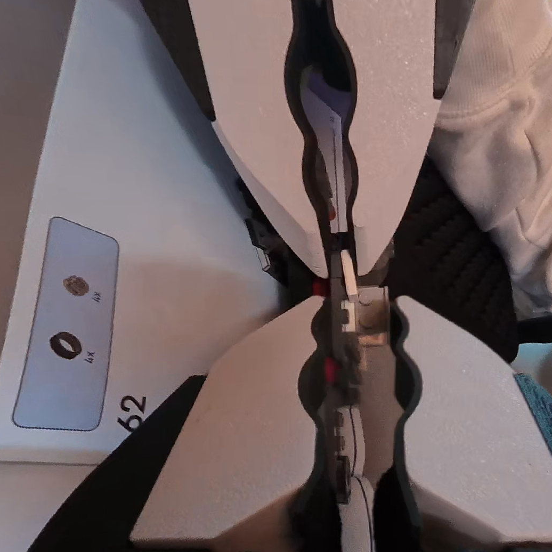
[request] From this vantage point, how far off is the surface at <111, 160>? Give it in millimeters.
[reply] 150
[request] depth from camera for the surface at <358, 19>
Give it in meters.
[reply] 0.116
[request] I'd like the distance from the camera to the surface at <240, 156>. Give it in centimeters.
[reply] 13.2
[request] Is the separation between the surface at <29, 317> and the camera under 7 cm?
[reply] No.
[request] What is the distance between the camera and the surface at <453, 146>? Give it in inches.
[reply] 10.1
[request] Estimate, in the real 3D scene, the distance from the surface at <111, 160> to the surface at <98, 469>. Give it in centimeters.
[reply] 10.0
